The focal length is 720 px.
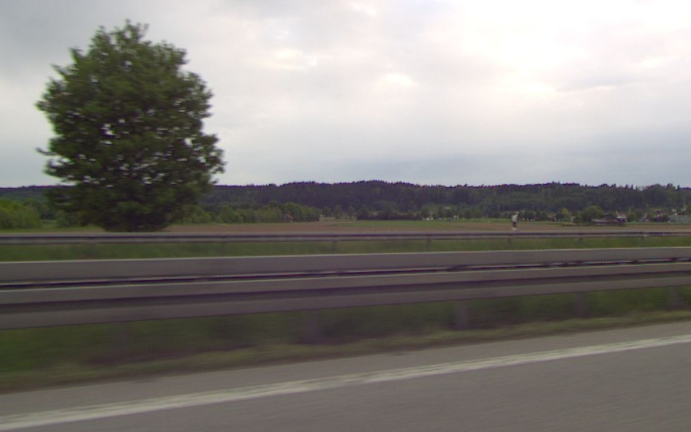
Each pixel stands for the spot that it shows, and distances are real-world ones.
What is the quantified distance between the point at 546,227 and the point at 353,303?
934 inches

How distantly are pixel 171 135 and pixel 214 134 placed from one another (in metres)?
2.41

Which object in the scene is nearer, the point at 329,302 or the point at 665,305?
the point at 329,302

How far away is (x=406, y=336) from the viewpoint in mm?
7550

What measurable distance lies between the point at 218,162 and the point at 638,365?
23.4m

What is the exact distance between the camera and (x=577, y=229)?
30.5 m

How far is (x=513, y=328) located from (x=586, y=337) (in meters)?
0.81

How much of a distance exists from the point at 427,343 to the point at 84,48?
78.2 feet

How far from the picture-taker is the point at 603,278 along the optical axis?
372 inches

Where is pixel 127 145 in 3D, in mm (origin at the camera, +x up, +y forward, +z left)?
(2310, 24853, 7414)

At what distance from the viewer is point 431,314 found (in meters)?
8.86

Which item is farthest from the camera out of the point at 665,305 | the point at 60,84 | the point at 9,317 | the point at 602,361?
the point at 60,84

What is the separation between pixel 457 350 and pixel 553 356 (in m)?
0.94

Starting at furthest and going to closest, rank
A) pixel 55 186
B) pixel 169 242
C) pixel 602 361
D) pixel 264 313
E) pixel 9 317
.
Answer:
pixel 55 186, pixel 169 242, pixel 264 313, pixel 602 361, pixel 9 317

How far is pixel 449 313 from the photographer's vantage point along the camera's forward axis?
29.2ft

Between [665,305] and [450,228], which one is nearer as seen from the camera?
[665,305]

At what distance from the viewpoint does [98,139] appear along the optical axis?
2565 centimetres

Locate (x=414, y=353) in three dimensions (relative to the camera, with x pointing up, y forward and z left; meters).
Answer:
(-1.28, 6.99, -0.67)

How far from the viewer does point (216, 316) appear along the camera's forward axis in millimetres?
7801

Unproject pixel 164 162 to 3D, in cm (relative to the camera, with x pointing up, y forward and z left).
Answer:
(185, 2614, 649)

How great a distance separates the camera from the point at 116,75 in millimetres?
25882

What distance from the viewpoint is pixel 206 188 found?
27.8 meters

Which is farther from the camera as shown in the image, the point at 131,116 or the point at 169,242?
the point at 131,116
